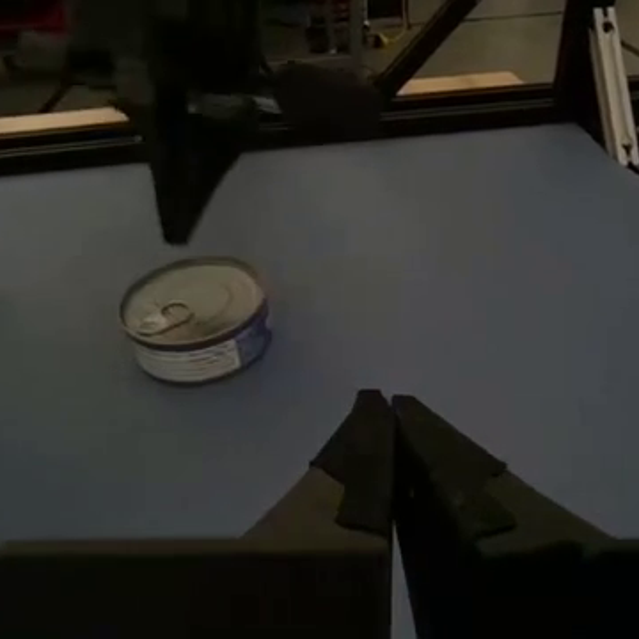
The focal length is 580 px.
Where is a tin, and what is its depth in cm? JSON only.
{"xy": [197, 318], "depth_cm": 32.1}
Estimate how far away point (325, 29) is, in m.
3.287
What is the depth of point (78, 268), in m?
0.426
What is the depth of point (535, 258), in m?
0.409
